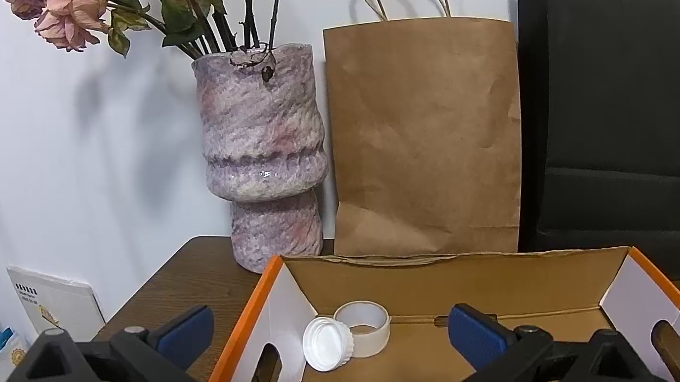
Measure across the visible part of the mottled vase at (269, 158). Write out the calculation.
Physical size ≈ 12.1 cm
Edge pixels: (208, 166), (324, 152)
Size in pixels = √((324 - 208)² + (166 - 152)²) = 117 px
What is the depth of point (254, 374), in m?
0.21
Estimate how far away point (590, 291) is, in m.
0.28
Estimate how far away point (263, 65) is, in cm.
30.5
